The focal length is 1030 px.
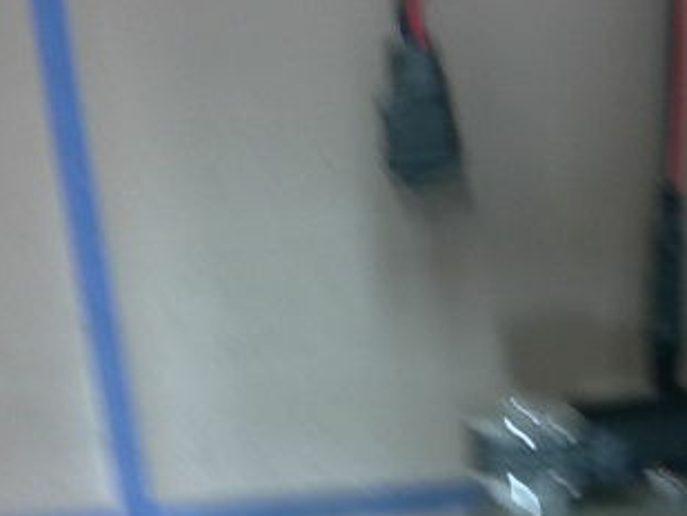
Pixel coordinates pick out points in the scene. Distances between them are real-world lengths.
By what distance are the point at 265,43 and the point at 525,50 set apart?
76 mm

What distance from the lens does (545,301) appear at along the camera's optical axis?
0.31m

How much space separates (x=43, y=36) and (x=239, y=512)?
155mm

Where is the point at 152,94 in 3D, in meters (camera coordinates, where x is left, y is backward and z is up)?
(0.056, -0.312, 0.048)

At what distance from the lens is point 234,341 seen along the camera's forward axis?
12.51 inches

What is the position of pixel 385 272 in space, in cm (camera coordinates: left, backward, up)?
(-1.3, -31.1, -0.4)

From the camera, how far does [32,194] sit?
0.32 meters

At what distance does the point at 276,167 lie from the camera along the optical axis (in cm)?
31.1

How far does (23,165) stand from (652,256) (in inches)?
7.47

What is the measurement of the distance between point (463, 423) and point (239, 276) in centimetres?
8.2

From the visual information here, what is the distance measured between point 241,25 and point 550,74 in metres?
0.09

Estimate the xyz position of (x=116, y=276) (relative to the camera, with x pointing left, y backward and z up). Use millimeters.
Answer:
(68, -319, -6)

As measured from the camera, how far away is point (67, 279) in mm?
321

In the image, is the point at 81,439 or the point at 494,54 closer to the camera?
the point at 494,54

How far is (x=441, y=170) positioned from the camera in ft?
0.98

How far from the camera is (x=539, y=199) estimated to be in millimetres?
304

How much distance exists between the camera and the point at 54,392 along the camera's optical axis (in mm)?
325

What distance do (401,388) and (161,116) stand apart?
0.11 metres

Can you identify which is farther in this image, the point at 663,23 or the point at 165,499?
the point at 165,499

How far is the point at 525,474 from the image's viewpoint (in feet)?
0.80

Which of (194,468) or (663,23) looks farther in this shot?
(194,468)
